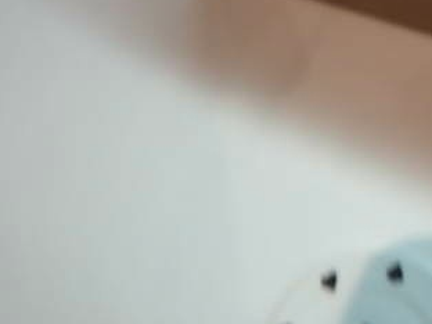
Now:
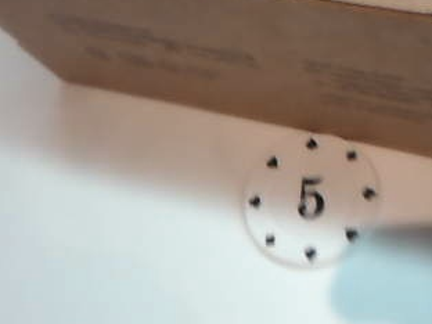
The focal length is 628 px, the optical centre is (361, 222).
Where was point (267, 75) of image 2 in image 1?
out of view
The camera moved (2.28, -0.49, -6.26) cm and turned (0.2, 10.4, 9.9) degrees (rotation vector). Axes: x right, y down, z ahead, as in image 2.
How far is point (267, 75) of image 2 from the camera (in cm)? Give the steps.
In image 1: out of view, so can't triangulate
Depth by eye ≈ 15.1 cm
